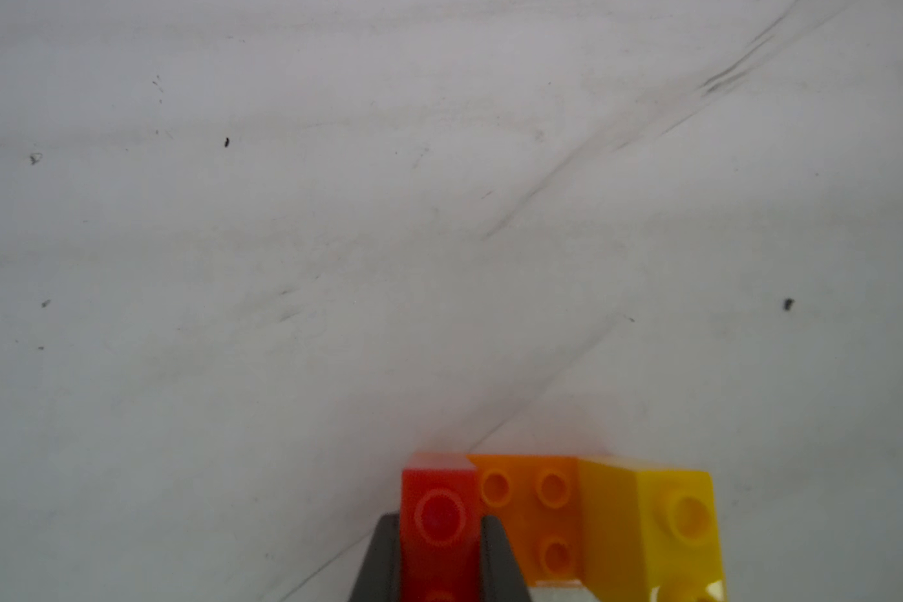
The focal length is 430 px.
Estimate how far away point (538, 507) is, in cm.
11.4
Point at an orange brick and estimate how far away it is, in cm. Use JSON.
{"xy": [527, 486], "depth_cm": 11.5}
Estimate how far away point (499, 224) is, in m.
0.15
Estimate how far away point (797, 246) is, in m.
0.15
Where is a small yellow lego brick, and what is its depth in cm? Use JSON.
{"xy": [652, 567], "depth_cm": 8.5}
